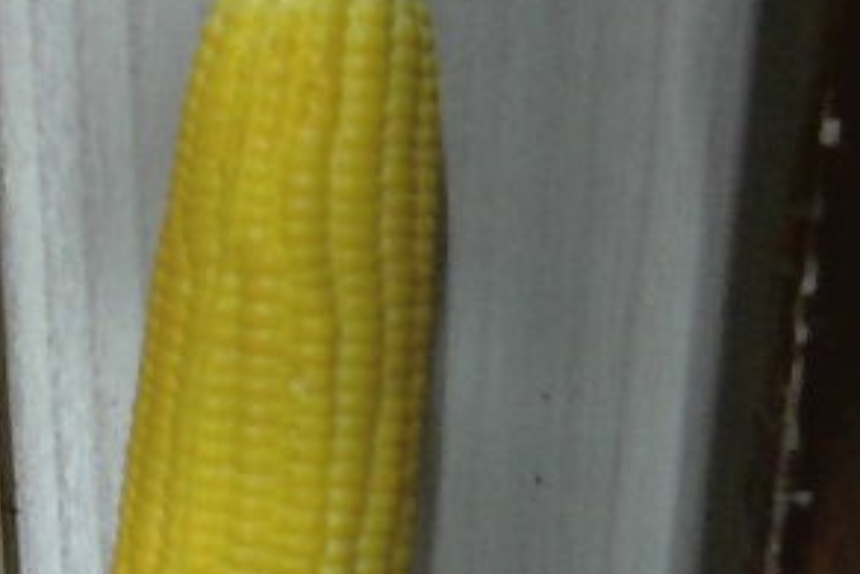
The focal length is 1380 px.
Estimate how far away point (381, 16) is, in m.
0.202
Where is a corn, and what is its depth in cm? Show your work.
Location: (272, 472)
Edges: (145, 349), (425, 387)
Apparent size = sqrt((425 - 145)^2 + (387 - 349)^2) = 283 px
Real size: about 4.5 cm
Depth = focal length * real size / apparent size = 1380 * 4.5 / 283 = 21.9 cm
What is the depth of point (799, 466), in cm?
18.4
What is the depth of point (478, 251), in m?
0.223
